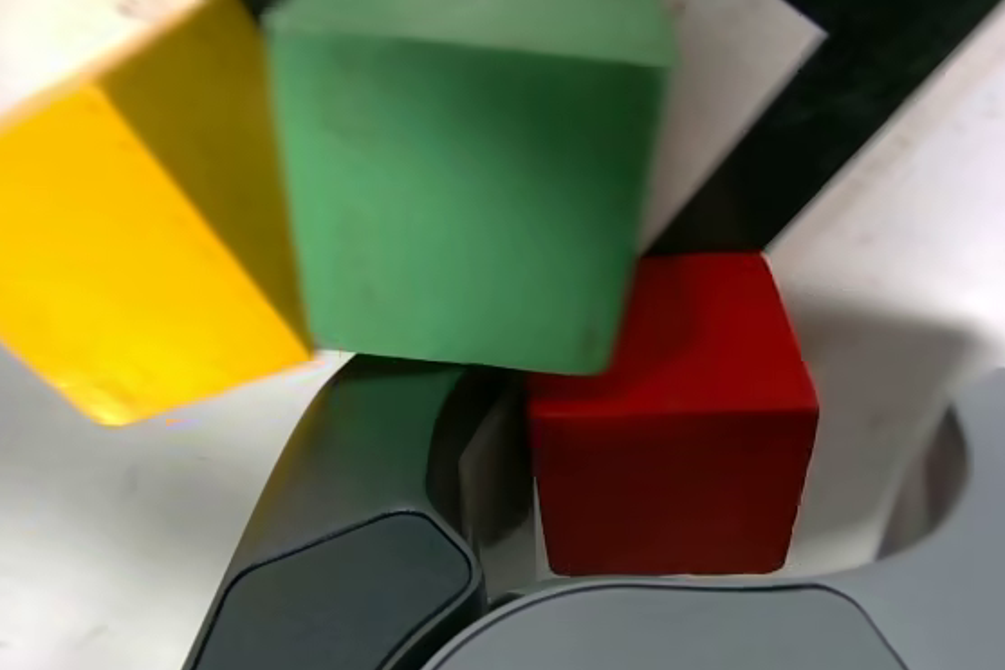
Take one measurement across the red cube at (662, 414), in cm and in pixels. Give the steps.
Actual span: about 3.8 cm
Endpoints: (529, 416), (818, 412)
Span in the image = sqrt((818 - 529)^2 + (416 - 412)^2) = 289 px
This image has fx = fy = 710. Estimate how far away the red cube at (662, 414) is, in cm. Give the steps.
Depth = focal length * actual span / span in the image = 710 * 3.8 / 289 = 9.3 cm
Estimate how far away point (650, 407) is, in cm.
9.4
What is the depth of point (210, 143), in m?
0.083
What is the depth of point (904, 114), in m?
0.103
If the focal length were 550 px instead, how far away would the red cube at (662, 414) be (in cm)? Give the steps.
Depth = focal length * actual span / span in the image = 550 * 3.8 / 289 = 7.2 cm
